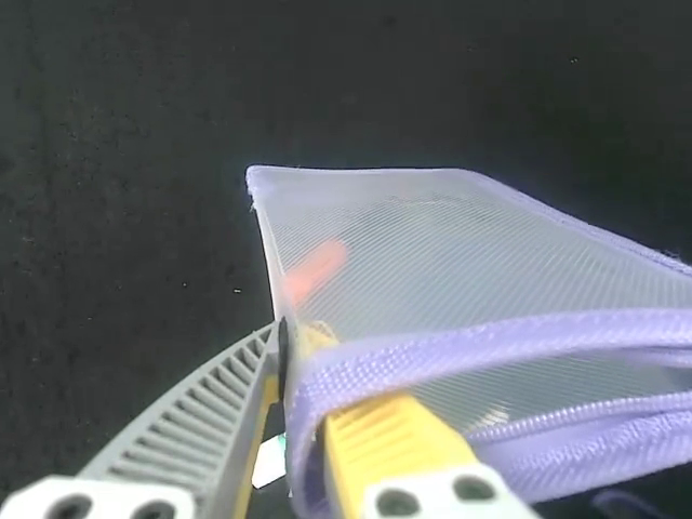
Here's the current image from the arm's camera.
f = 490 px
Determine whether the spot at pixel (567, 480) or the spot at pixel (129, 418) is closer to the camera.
The spot at pixel (567, 480)
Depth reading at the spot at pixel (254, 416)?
About 9.9 centimeters
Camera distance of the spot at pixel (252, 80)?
About 31.6 centimeters
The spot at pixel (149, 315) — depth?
About 29.8 centimeters
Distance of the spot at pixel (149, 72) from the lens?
About 31.7 centimeters
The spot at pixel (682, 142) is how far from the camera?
About 31.7 centimeters
